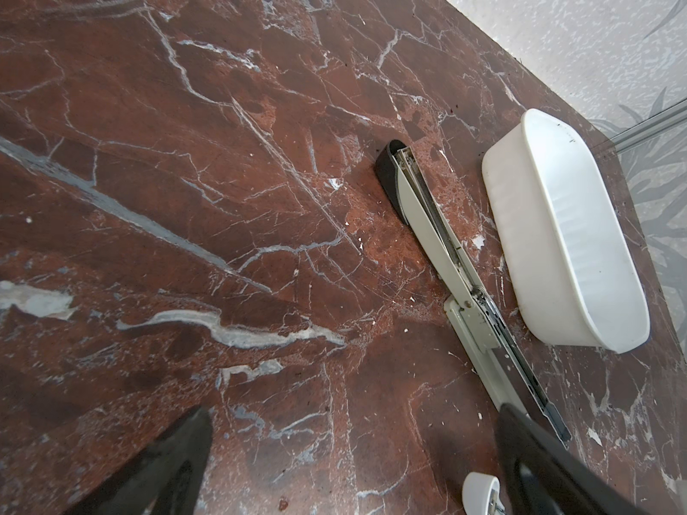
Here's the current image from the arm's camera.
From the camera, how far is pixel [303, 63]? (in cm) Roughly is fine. Approximately 25 cm.
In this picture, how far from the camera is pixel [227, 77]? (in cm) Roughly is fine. Approximately 21 cm.
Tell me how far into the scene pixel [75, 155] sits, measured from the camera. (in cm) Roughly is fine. Approximately 16 cm.
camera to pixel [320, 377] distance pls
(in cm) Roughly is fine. Approximately 19 cm.
